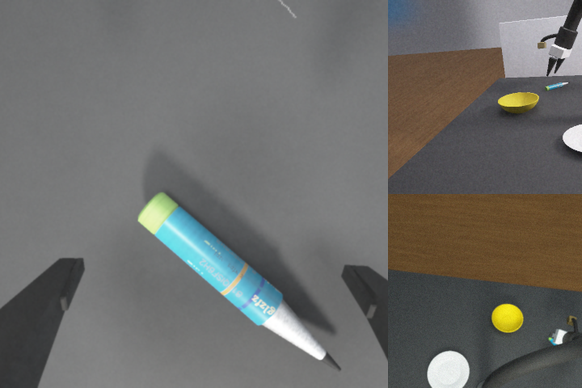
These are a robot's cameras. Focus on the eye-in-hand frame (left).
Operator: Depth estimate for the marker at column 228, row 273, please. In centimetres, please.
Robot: 13.9
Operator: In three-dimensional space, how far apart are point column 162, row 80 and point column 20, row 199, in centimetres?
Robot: 9.6
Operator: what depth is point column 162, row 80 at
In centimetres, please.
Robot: 15.5
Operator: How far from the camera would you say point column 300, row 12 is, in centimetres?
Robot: 14.4
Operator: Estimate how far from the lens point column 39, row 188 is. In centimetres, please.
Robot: 16.7
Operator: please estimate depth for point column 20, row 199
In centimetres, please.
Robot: 16.9
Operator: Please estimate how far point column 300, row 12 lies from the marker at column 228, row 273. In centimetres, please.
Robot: 11.8
